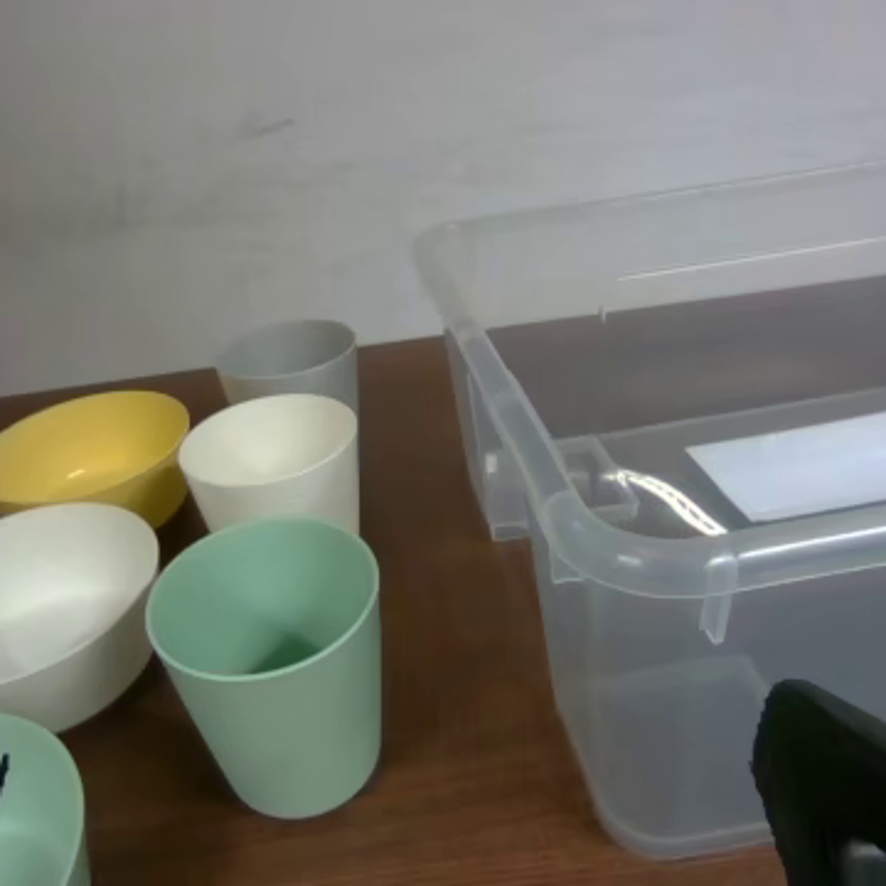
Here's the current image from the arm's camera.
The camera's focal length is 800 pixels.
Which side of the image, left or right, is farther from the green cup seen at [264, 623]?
right
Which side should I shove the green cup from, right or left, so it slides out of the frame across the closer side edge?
right
